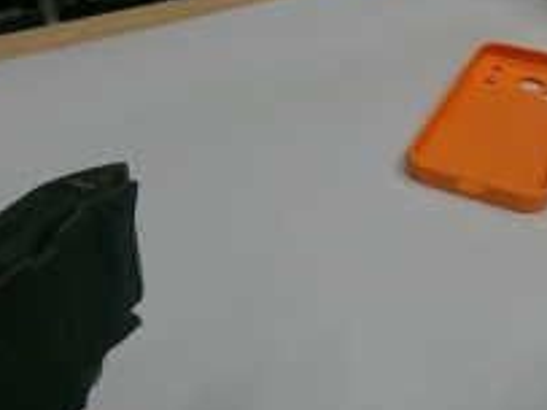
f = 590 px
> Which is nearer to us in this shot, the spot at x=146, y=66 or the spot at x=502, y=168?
The spot at x=502, y=168
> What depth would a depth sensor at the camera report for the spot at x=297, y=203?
27.8 cm
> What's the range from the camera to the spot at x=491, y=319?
21.7 cm
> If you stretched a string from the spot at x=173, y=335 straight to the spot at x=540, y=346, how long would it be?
13.4 cm
